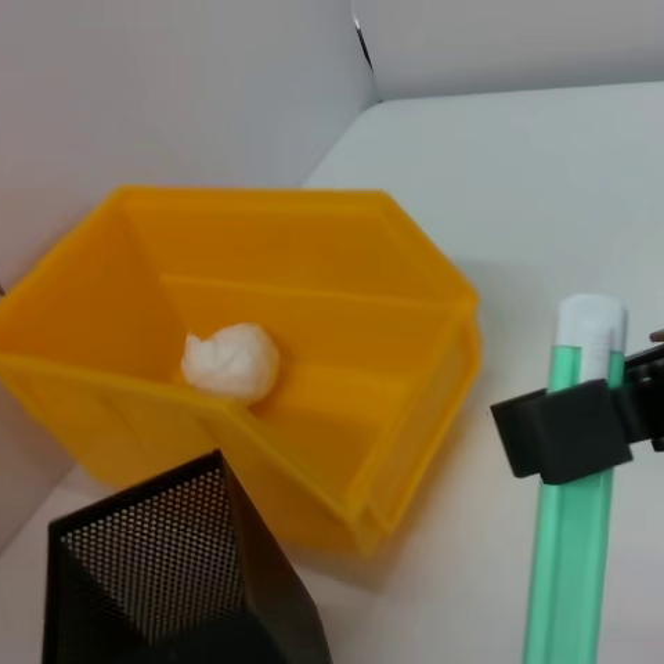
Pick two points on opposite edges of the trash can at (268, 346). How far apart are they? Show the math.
Physical size ≈ 23.7 cm
Opposite edges: (33, 269), (459, 409)
Size in the image = √((459 - 33)² + (409 - 269)²) = 448 px
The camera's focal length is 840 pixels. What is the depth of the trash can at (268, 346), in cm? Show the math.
Distance from the camera = focal length · physical size / size in the image = 840 · 23.7 / 448 = 44.4 cm
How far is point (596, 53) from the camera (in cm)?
65.0
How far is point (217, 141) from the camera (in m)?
0.593
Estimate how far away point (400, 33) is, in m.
0.713
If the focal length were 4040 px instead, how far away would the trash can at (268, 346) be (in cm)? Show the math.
Distance from the camera = focal length · physical size / size in the image = 4040 · 23.7 / 448 = 213.7 cm
